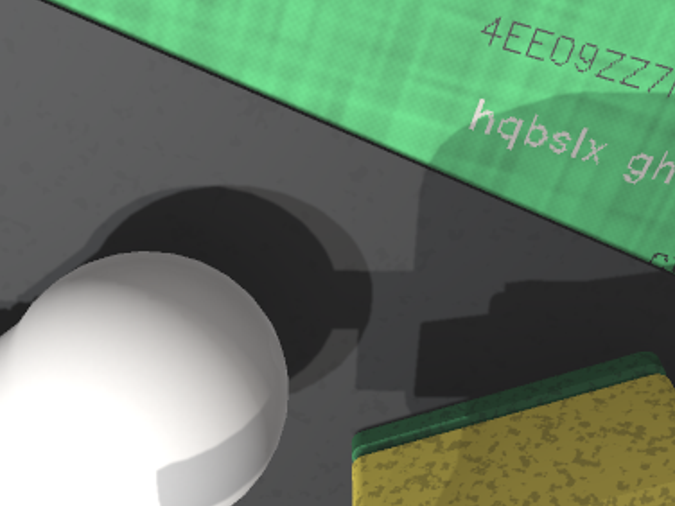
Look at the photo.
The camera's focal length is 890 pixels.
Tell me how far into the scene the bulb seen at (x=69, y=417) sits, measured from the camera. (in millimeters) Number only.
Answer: 119
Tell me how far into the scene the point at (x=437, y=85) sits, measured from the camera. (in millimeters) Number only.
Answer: 141
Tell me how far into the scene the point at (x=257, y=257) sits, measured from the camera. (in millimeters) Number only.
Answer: 155
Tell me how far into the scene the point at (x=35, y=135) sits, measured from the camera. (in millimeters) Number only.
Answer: 144
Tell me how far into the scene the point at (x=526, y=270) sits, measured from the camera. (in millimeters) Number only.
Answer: 156
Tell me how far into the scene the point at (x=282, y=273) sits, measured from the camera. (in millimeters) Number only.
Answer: 156
